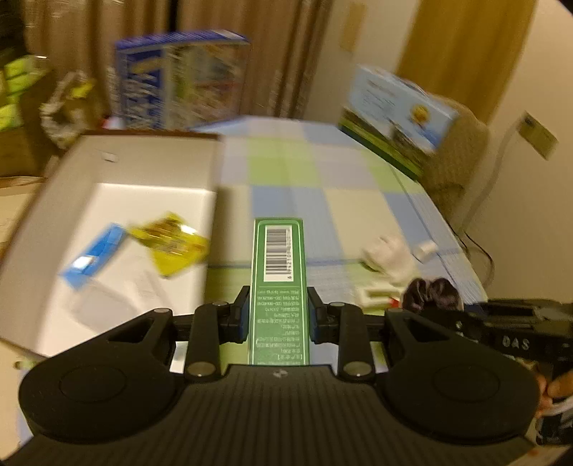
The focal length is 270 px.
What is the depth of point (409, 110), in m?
0.54
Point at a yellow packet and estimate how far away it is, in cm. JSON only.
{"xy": [172, 244], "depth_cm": 34.5}
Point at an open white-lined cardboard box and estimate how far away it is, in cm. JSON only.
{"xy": [64, 186], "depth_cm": 29.1}
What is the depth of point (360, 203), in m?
0.51
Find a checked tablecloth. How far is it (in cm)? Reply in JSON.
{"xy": [321, 200], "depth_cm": 49.2}
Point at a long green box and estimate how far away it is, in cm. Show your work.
Pixel: (279, 286)
Edge pixels: (251, 291), (306, 291)
Span in the image = 306 − 251 = 55 px
Physical span ≈ 2.6 cm
Distance = focal length × physical span ÷ span in the image = 270 × 2.6 ÷ 55 = 12.8 cm
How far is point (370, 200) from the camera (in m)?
0.53
